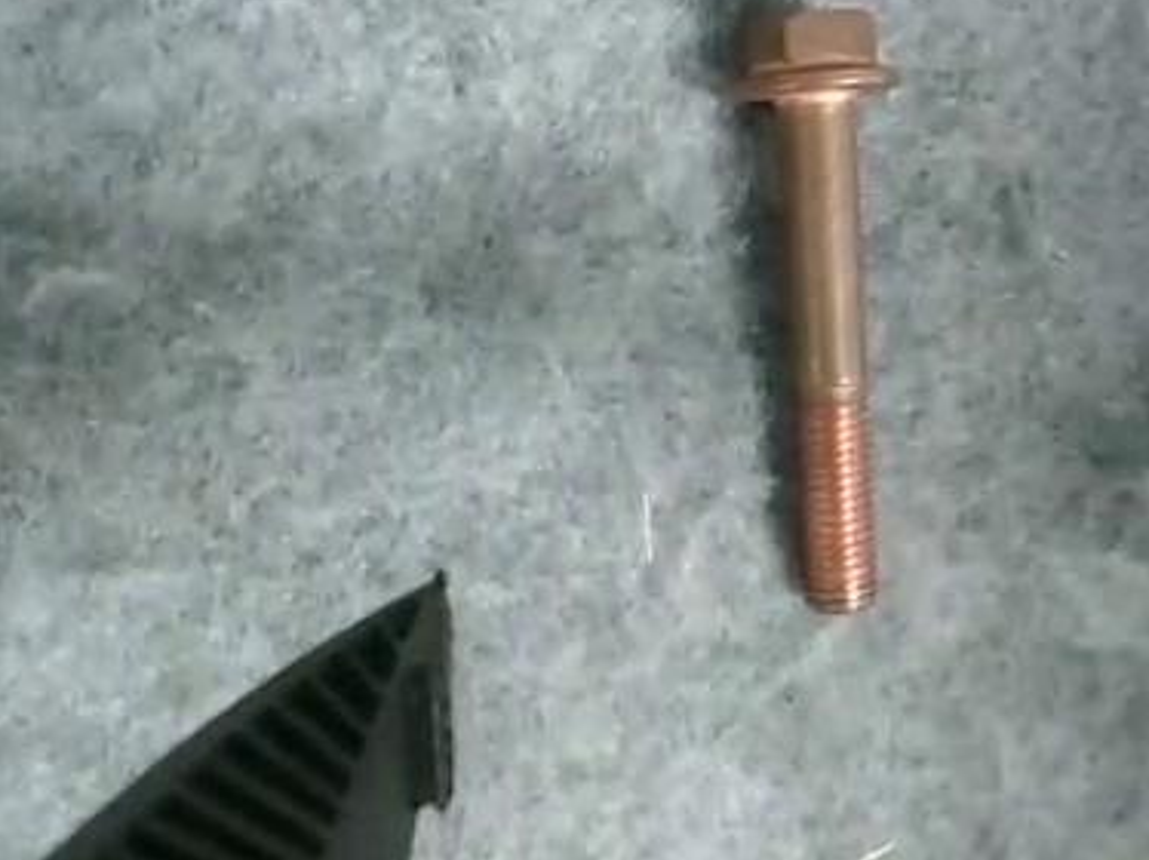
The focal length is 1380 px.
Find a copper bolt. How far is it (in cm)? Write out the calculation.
Position in the image: (821, 302)
Endpoints: (798, 534), (820, 6)
Size in the image = √((820 − 798)² + (534 − 6)²) = 528 px
True size ≈ 6.7 cm
Depth = focal length × true size / size in the image = 1380 × 6.7 / 528 = 17.5 cm
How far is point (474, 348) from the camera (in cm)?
17.5
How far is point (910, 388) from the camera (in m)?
0.183
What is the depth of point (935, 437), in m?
0.184
